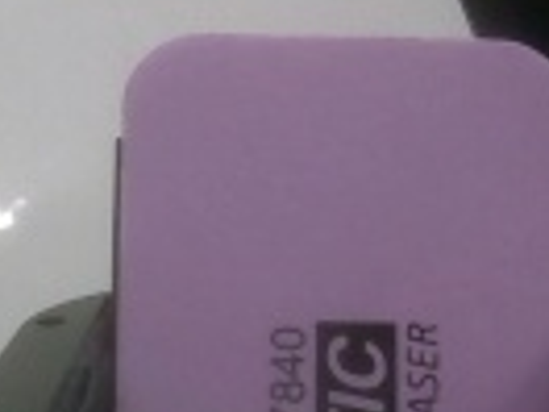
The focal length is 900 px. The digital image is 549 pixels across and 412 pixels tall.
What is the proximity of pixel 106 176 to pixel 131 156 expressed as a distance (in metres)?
0.119

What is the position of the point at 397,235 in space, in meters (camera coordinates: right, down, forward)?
(0.013, 0.003, 0.098)

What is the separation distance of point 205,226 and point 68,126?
126 mm

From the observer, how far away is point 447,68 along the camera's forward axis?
106 mm

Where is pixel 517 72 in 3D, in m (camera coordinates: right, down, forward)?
(0.028, -0.015, 0.106)

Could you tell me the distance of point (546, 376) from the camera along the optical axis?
0.095 meters

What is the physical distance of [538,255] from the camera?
0.322 feet

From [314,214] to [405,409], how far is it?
0.023m

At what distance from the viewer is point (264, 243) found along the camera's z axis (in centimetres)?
9.7

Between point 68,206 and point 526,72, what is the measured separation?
127 mm

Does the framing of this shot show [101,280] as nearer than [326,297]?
No

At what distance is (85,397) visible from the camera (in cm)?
8.5

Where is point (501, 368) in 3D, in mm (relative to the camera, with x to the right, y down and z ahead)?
(24, 17, 95)

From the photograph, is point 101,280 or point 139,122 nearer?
point 139,122

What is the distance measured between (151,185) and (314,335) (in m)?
0.024

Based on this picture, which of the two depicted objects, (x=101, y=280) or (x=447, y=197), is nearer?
(x=447, y=197)

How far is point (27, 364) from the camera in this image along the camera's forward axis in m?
0.086

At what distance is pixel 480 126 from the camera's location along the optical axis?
0.337ft

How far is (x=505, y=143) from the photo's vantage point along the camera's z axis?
10.2cm

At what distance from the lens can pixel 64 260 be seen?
200mm
